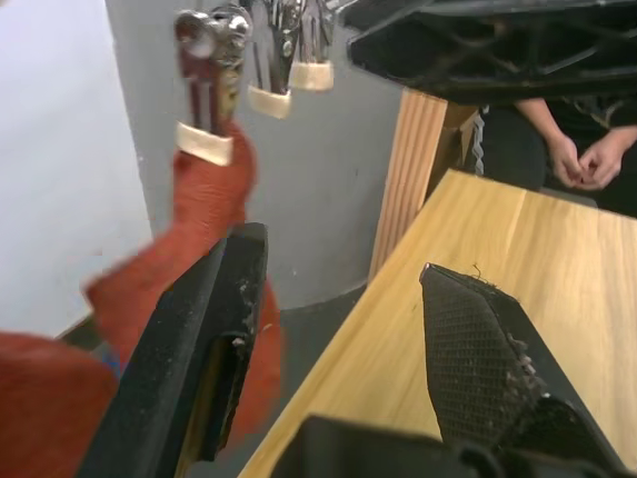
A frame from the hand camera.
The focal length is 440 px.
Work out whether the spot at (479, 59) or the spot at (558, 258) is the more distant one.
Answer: spot at (558, 258)
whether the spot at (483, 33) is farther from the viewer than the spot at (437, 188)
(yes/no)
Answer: No.
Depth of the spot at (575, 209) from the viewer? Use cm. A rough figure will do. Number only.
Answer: 42
